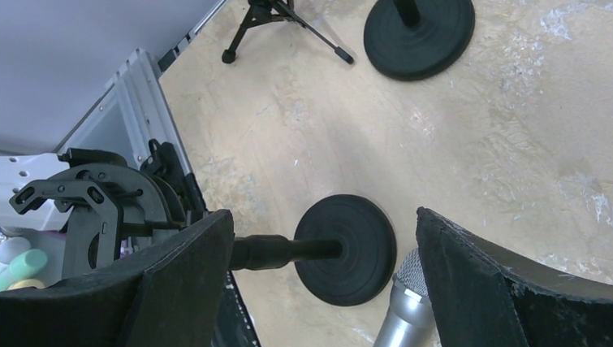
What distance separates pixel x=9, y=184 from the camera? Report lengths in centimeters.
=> Roughly 31.7 centimeters
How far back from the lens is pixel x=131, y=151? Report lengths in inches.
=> Roughly 22.9 inches
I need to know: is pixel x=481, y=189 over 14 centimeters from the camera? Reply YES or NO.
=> YES
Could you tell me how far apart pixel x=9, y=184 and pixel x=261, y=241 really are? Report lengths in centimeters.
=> Roughly 23.7 centimeters
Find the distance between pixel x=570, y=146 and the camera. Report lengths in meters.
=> Roughly 0.268 meters
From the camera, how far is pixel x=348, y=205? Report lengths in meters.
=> Roughly 0.351 meters
